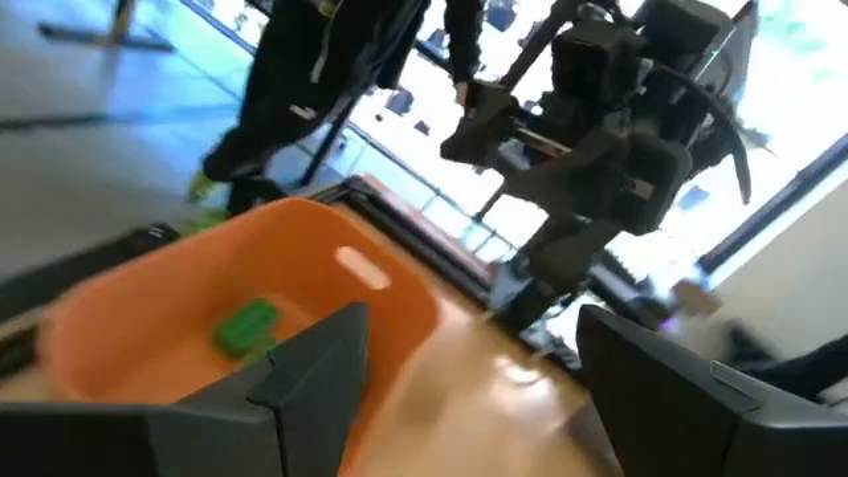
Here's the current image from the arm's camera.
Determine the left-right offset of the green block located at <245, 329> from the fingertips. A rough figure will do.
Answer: left: 17 cm
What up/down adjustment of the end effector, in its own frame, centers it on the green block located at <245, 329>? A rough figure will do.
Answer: down: 14 cm
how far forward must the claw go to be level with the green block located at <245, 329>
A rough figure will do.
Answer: 22 cm
